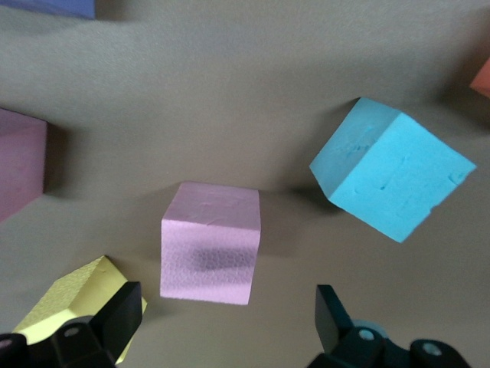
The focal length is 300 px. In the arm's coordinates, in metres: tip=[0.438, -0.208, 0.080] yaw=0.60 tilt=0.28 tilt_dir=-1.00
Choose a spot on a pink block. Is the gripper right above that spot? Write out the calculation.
Pink block: pixel (211, 221)
Spot straight below the gripper: (231, 270)
Gap right in the picture ≈ -0.011 m
Gap up in the picture ≈ 0.033 m
Picture right, in the arm's axes = (cos(yaw), sin(yaw)) = (cos(0.60), sin(0.60)) = (0.825, 0.565)
Picture up, in the arm's axes = (-sin(yaw), cos(yaw)) = (-0.565, 0.825)
Move = gap right × picture right + gap up × picture up = -0.011 × (0.825, 0.565) + 0.033 × (-0.565, 0.825) = (-0.028, 0.021) m
Target = tip + move = (0.438, -0.208) + (-0.028, 0.021) = (0.410, -0.187) m
Distance to move = √((-0.028)² + 0.021²) = 0.035 m
Lined up (within 0.02 m)? 0.035 ≥ 0.02, so no
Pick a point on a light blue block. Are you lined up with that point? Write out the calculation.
Light blue block: pixel (383, 169)
Spot straight below the gripper: (231, 270)
Gap right in the picture ≈ 0.088 m
Gap up in the picture ≈ 0.066 m
Picture right, in the arm's axes = (cos(yaw), sin(yaw)) = (cos(0.60), sin(0.60)) = (0.825, 0.565)
Picture up, in the arm's axes = (-sin(yaw), cos(yaw)) = (-0.565, 0.825)
Move = gap right × picture right + gap up × picture up = 0.088 × (0.825, 0.565) + 0.066 × (-0.565, 0.825) = (0.035, 0.104) m
Target = tip + move = (0.438, -0.208) + (0.035, 0.104) = (0.473, -0.104) m
Distance to move = √(0.035² + 0.104²) = 0.110 m
Lined up (within 0.02 m)? 0.110 ≥ 0.02, so no
